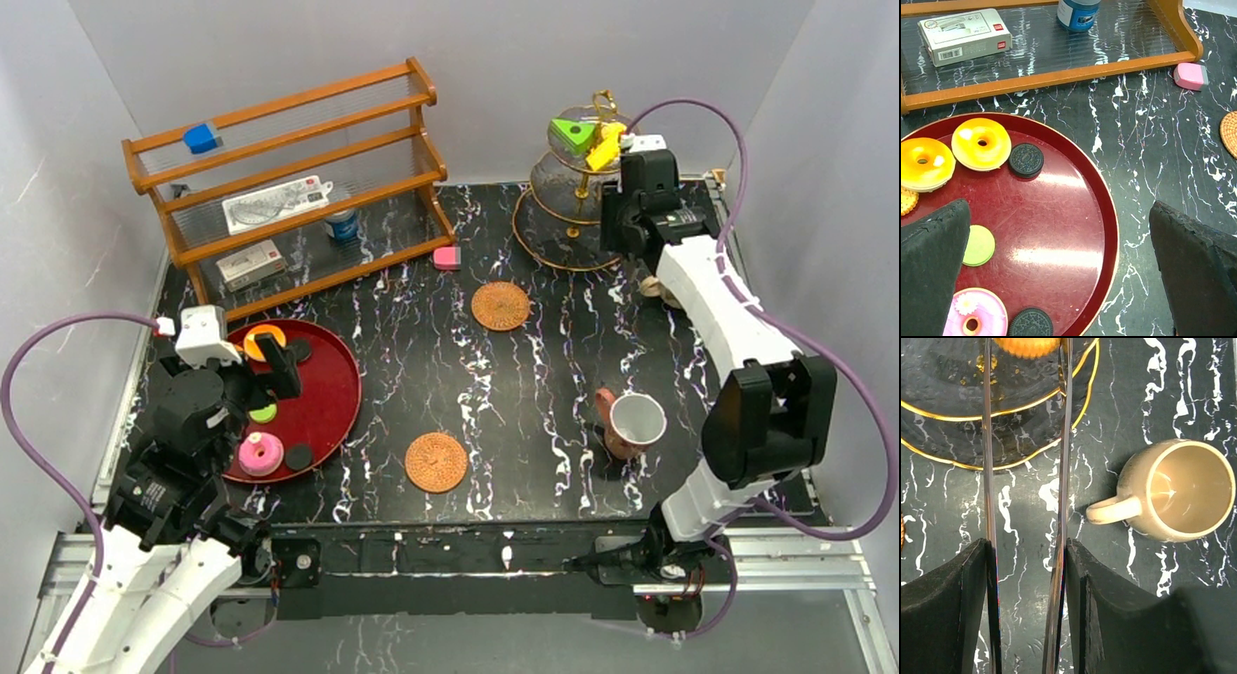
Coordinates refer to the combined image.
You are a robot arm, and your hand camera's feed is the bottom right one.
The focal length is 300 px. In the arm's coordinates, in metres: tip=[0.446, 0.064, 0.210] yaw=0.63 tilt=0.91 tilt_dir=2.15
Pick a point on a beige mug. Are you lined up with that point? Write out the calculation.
Beige mug: at (1178, 488)
Where the gripper would land, going straight down: (1020, 530)
Error right in the image ≈ 0.173 m
Error up in the image ≈ 0.045 m
Image right, in the arm's axes = (cos(yaw), sin(yaw)) = (cos(0.63), sin(0.63)) = (0.808, 0.589)
Image up, in the arm's axes = (-sin(yaw), cos(yaw)) = (-0.589, 0.808)
Move = error right × image right + error up × image up = 0.173 × (0.808, 0.589) + 0.045 × (-0.589, 0.808) = (0.113, 0.138) m
Target = tip + move = (0.446, 0.064) + (0.113, 0.138) = (0.559, 0.202) m
Length of the move = √(0.113² + 0.138²) = 0.178 m
Lined up (within 0.02 m)? 0.178 ≥ 0.02, so no
